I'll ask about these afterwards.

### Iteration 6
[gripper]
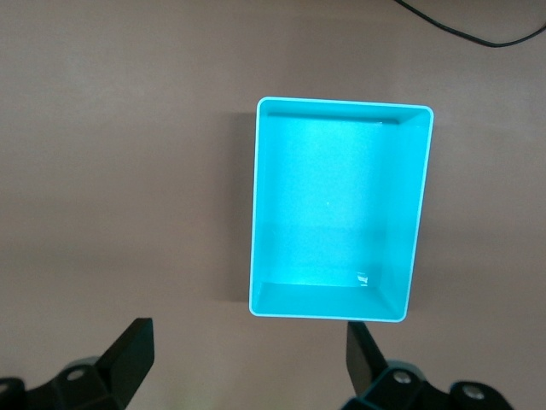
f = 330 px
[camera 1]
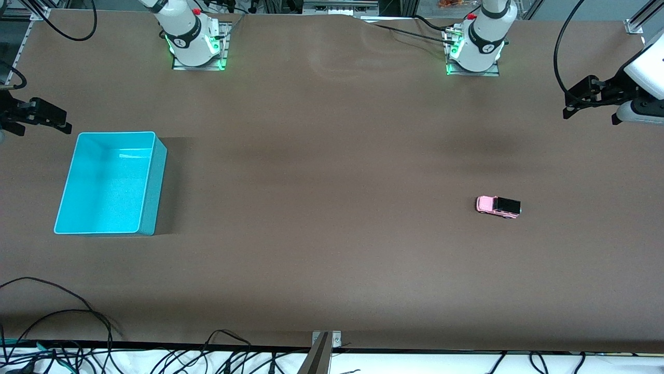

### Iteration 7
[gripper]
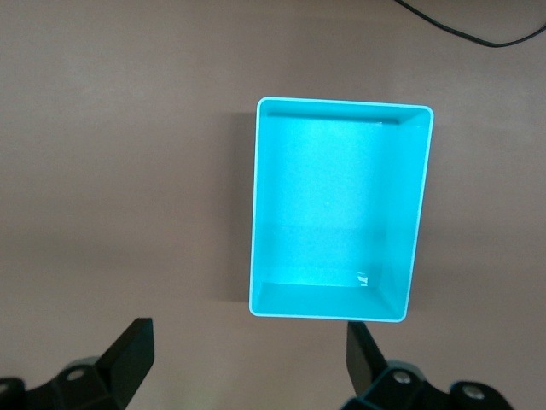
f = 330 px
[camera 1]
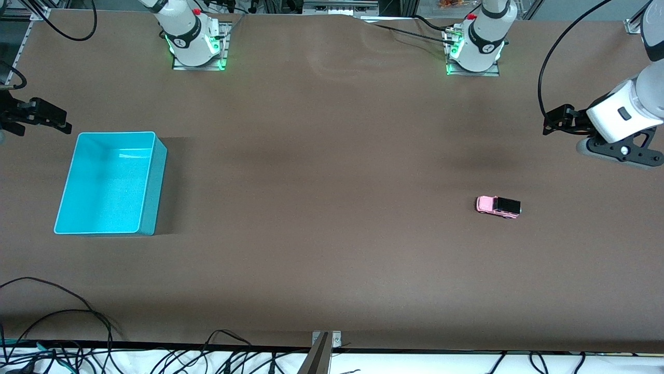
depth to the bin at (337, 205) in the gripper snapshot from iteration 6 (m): 0.58
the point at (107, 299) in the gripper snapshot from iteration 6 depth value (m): 0.61
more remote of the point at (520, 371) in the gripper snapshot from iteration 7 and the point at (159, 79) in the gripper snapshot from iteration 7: point at (520, 371) in the gripper snapshot from iteration 7
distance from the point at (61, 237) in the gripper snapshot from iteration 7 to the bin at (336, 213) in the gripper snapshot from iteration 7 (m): 0.49
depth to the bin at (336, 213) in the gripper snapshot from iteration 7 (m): 0.58
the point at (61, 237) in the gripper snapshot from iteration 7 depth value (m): 0.58
